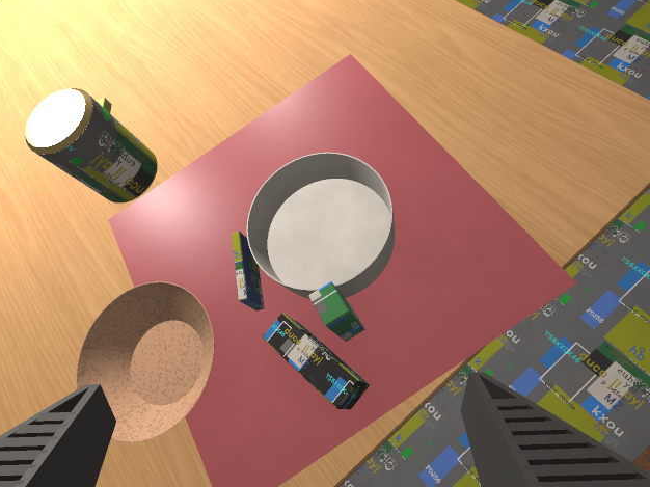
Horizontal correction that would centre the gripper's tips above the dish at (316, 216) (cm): 15.9
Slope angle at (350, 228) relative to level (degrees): 0
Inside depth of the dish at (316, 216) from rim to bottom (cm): 4.2
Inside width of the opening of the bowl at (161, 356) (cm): 13.0
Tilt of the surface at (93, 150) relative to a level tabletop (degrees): 90
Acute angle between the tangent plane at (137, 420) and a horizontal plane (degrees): 49
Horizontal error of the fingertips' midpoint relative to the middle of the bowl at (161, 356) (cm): 20.7
